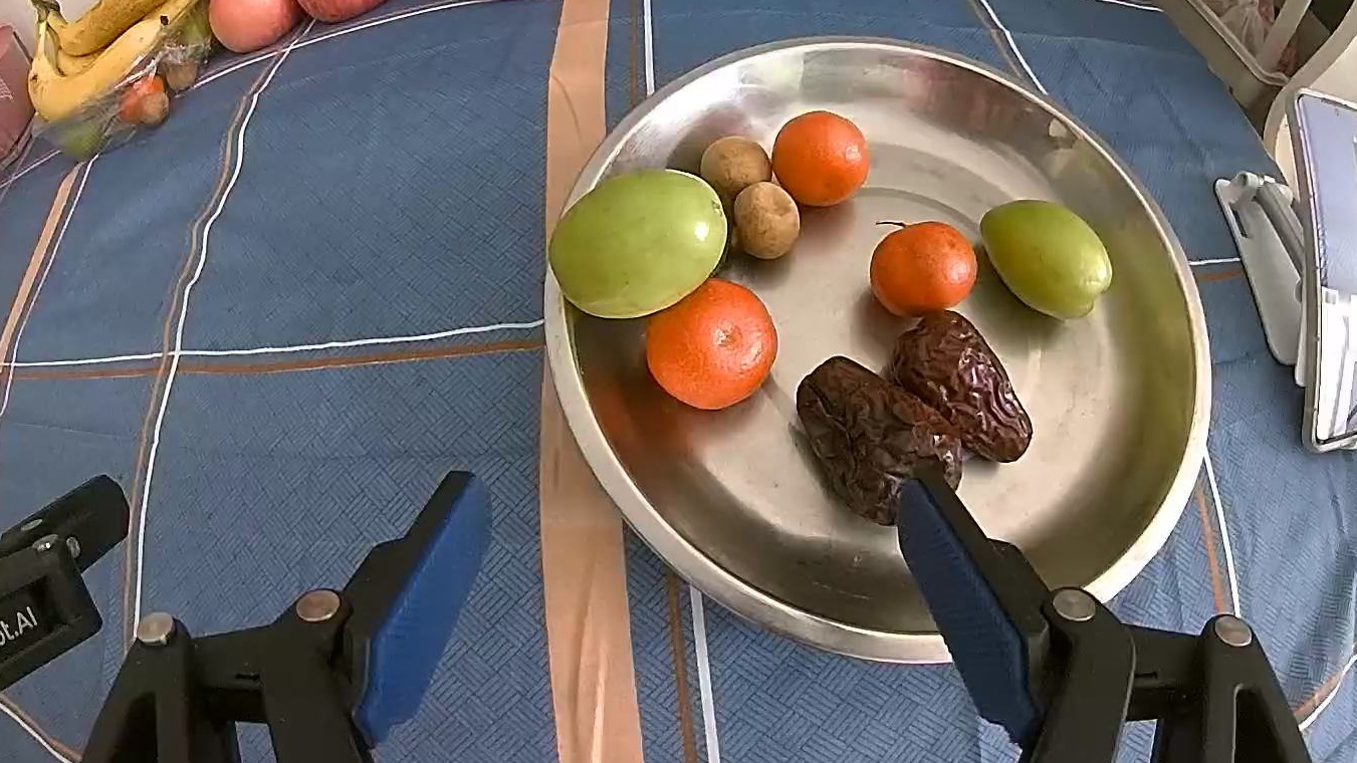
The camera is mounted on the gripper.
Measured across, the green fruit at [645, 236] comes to 5cm.
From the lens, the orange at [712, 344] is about 17cm away.
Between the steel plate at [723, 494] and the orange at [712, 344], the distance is 5cm.
